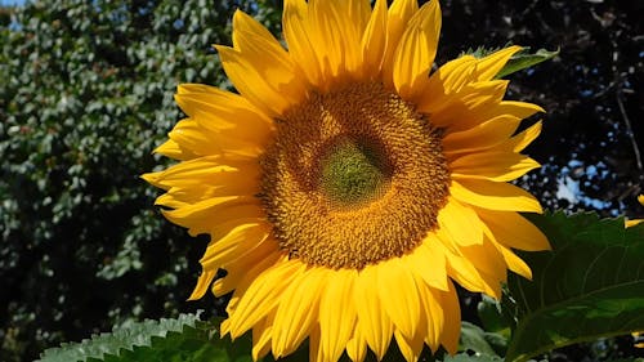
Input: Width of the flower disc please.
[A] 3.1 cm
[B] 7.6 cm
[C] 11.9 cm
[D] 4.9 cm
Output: [C] 11.9 cm
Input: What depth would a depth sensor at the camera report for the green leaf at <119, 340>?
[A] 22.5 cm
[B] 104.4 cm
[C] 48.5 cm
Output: [B] 104.4 cm
